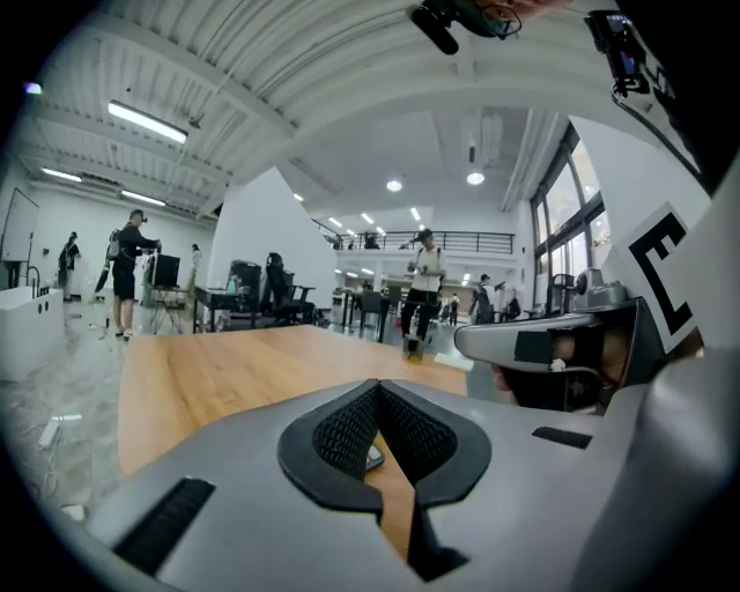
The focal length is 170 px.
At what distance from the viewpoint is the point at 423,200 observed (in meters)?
6.06

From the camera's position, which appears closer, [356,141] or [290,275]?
[290,275]

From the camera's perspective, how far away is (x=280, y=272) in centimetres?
211.3

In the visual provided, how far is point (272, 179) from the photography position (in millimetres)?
3063

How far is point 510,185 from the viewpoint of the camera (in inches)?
158.31

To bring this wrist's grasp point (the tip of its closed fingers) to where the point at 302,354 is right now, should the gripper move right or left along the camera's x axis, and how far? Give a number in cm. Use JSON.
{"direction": "left", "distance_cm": 28.9}

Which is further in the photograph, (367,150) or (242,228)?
(367,150)

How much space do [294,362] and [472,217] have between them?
7032 millimetres

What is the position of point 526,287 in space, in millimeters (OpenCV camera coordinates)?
(4357, -200, 4105)

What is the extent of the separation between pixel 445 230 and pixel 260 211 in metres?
5.84

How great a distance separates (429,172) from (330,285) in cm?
506.6

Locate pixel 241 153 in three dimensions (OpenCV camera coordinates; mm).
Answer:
(-1992, -2106, 1790)

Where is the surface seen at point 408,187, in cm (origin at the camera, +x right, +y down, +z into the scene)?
(129.8, -410.5, 607.0)

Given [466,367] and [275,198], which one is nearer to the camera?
[466,367]

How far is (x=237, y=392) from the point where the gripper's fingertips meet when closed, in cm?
41.4

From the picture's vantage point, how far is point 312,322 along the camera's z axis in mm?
3101

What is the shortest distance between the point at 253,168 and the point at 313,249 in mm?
2893

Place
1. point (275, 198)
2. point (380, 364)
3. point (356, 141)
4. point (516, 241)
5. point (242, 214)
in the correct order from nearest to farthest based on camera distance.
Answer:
point (380, 364)
point (242, 214)
point (275, 198)
point (356, 141)
point (516, 241)

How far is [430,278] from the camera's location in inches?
83.34

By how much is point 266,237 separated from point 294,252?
35.15 inches

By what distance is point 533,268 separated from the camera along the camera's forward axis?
4038 millimetres

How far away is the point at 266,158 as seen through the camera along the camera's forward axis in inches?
68.75

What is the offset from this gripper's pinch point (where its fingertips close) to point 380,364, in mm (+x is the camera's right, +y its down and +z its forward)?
(15, 218, 534)

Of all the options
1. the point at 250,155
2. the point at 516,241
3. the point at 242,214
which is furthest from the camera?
the point at 516,241

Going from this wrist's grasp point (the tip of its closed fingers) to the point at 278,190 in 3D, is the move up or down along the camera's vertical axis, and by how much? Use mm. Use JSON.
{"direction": "up", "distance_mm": 2377}

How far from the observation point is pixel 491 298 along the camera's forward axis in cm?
273.9

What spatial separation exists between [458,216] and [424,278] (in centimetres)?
514.1
